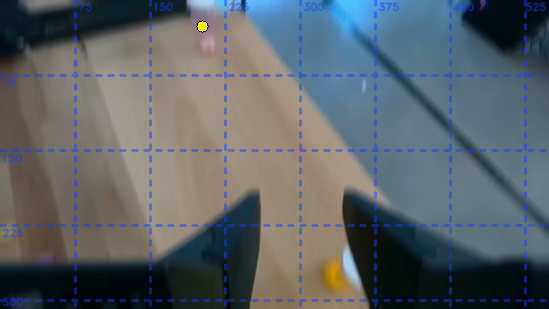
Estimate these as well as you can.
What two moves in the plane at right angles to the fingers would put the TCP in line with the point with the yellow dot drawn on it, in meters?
Getting the TCP in line with the point with the yellow dot drawn on it takes 0.093 metres left and 0.081 metres up.

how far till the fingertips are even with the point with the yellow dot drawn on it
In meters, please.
The axial distance from the jaws to the point with the yellow dot drawn on it is 0.229 metres.

